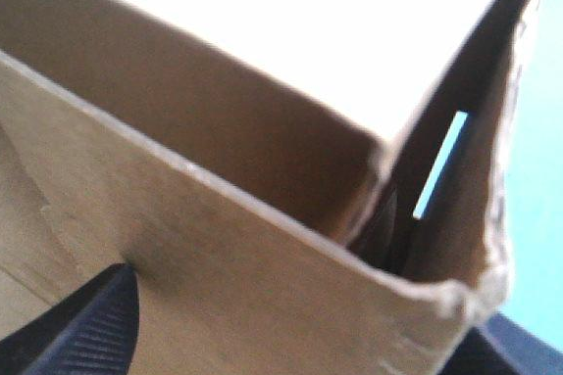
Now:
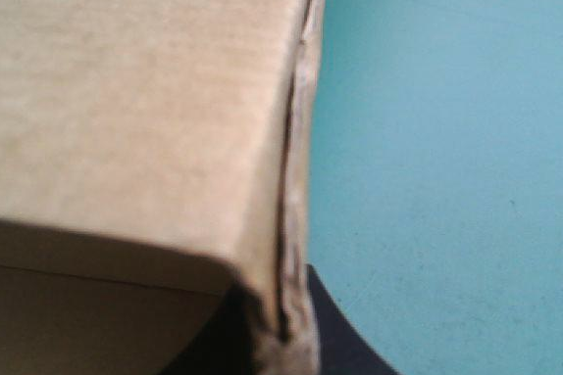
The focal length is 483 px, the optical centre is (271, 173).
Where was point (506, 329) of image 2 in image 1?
out of view
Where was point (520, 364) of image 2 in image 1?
out of view
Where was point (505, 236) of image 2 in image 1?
out of view
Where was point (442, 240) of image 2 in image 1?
out of view
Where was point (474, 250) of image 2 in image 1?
out of view
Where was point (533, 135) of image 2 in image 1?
out of view
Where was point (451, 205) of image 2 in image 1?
out of view
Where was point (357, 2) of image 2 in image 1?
out of view
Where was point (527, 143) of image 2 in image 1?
out of view
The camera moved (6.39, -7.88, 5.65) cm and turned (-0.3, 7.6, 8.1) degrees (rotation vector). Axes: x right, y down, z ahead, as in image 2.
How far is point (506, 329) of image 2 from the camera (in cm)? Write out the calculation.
In image 1: out of view, so can't triangulate
Depth ≈ 23.6 cm
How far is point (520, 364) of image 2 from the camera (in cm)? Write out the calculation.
In image 1: out of view, so can't triangulate
Depth ≈ 22.7 cm
